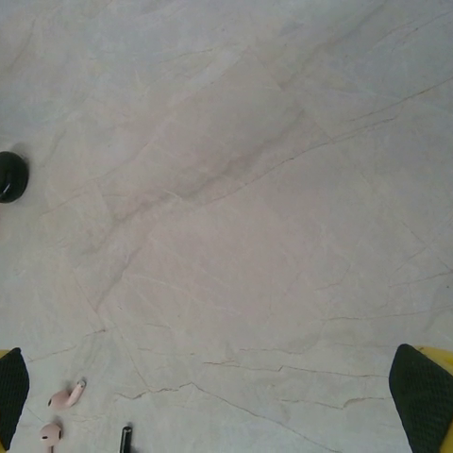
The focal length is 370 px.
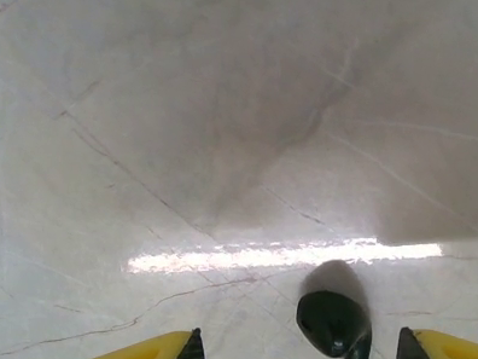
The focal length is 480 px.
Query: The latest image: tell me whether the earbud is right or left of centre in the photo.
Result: right
